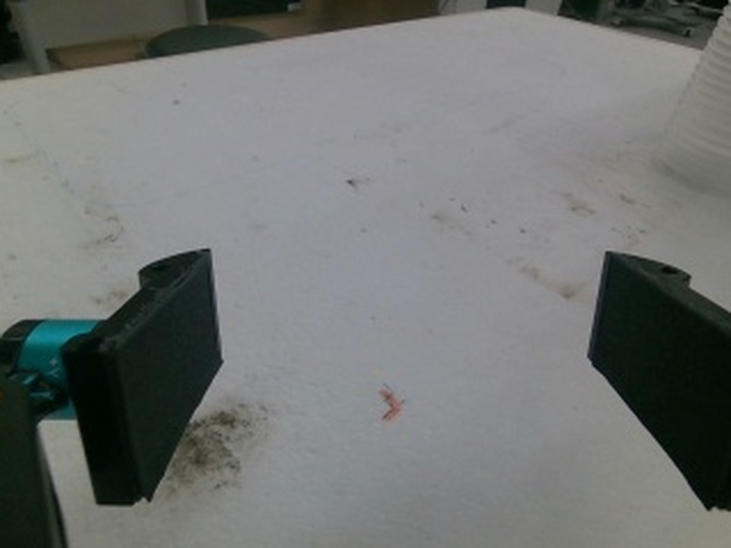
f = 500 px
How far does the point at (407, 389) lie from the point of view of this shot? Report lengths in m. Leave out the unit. 0.156
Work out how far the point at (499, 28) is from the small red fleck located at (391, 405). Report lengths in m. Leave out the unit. 0.552
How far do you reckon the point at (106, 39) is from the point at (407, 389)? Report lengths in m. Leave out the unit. 1.822
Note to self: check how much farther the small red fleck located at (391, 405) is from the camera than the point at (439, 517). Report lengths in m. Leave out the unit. 0.026
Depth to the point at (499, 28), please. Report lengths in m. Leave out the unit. 0.572
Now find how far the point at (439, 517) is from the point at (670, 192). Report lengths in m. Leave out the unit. 0.238
